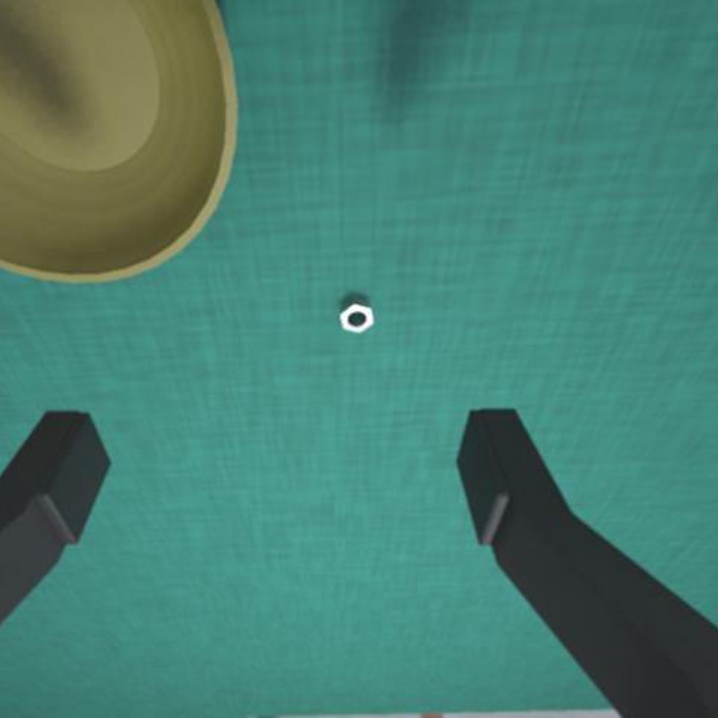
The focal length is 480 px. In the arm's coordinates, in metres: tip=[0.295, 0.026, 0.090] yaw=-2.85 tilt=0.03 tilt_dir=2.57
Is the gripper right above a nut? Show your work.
Nut: at (358, 322)
Spot straight below the gripper: (290, 235)
Gap right in the picture ≈ 0.027 m
Gap up in the picture ≈ -0.041 m
Picture right, in the arm's axes = (cos(yaw), sin(yaw)) = (cos(-2.85), sin(-2.85)) = (-0.958, -0.287)
Picture up, in the arm's axes = (-sin(yaw), cos(yaw)) = (0.287, -0.958)
Move = gap right × picture right + gap up × picture up = 0.027 × (-0.958, -0.287) + (-0.041) × (0.287, -0.958) = (-0.038, 0.032) m
Target = tip + move = (0.295, 0.026) + (-0.038, 0.032) = (0.257, 0.058) m
Distance to move = √((-0.038)² + 0.032²) = 0.050 m
Lined up (within 0.02 m)? 0.050 ≥ 0.02, so no
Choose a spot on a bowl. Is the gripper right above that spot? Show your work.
Bowl: at (39, 124)
Spot straight below the gripper: (290, 235)
Gap right in the picture ≈ -0.081 m
Gap up in the picture ≈ 0.044 m
Picture right, in the arm's axes = (cos(yaw), sin(yaw)) = (cos(-2.85), sin(-2.85)) = (-0.958, -0.287)
Picture up, in the arm's axes = (-sin(yaw), cos(yaw)) = (0.287, -0.958)
Move = gap right × picture right + gap up × picture up = -0.081 × (-0.958, -0.287) + 0.044 × (0.287, -0.958) = (0.090, -0.019) m
Target = tip + move = (0.295, 0.026) + (0.090, -0.019) = (0.385, 0.007) m
Distance to move = √(0.090² + (-0.019)²) = 0.092 m
Lined up (within 0.02 m)? 0.092 ≥ 0.02, so no
